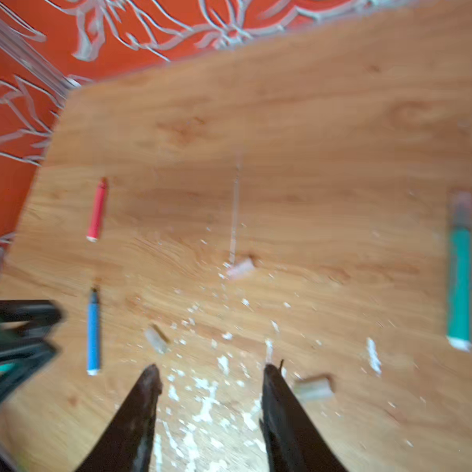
Is the green marker pen at pixel column 460, row 205 right of the gripper or left of it?
Right.
Determine how far the end effector tips are from the blue marker pen at pixel column 93, row 321.
38.4 centimeters.
How far would the fingers have to move in a straight line to touch the red-pink pen at pixel column 93, row 233?
44.3 centimeters.
Quick one: depth of the green marker pen at pixel column 460, row 205?
25.6 centimeters.
